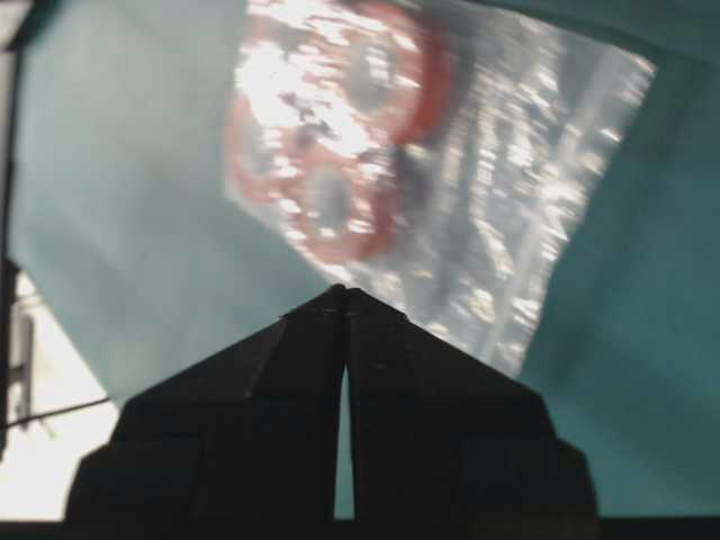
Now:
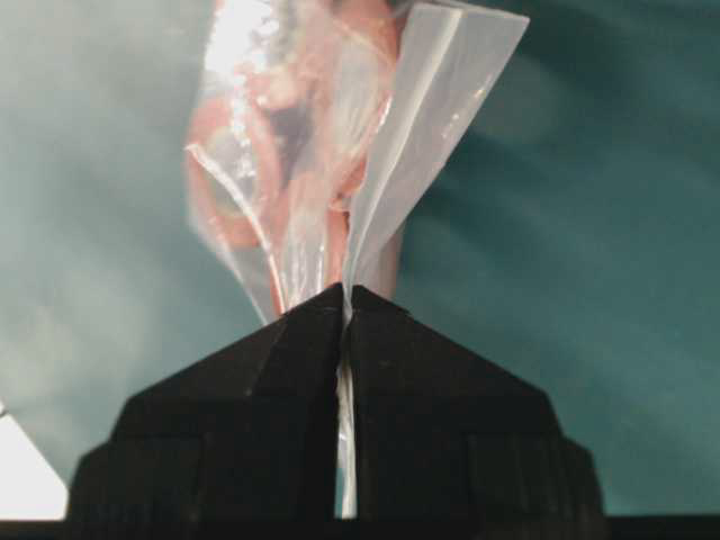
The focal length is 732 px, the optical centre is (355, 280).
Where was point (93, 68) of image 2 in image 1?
[160, 84]
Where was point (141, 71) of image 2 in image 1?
[189, 80]
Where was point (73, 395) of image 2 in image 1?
[151, 360]
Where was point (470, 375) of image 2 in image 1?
on the gripper
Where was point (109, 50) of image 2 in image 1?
[169, 68]
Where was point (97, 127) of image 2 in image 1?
[163, 131]
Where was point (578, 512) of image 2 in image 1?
on the gripper
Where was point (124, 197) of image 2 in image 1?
[181, 182]
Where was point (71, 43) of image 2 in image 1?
[145, 68]
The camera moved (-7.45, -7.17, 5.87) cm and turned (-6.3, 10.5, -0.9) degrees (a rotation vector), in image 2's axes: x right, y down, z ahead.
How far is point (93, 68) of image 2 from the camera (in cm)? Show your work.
Same point in image 1: (160, 84)
Lens distortion: small
Without the rotation = (160, 84) rotated by (6.3, -10.5, 0.9) degrees = (0, -28)
Shift in y = -28 − 68 = -96 px
Pixels from centre = -28 − 280 = -308 px
Depth = (focal length × move down − pixels from centre × move ahead) ÷ shift = (732 × (-7.17) − (-308) × 5.87) ÷ (-96) = (-5248.44 − (-1807.96)) ÷ (-96) = -3440.48 ÷ (-96) = 35.8 cm
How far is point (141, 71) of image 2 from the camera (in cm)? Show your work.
Same point in image 1: (189, 80)
Lens distortion: small
Without the rotation = (189, 80) rotated by (6.3, -10.5, 0.9) degrees = (34, -30)
Shift in x = 34 − 141 = -107 px
Pixels from centre = 34 − 355 = -321 px
Depth = (focal length × move right − pixels from centre × move ahead) ÷ shift = (732 × (-7.45) − (-321) × 5.87) ÷ (-107) = (-5453.4 − (-1884.27)) ÷ (-107) = -3569.13 ÷ (-107) = 33.4 cm
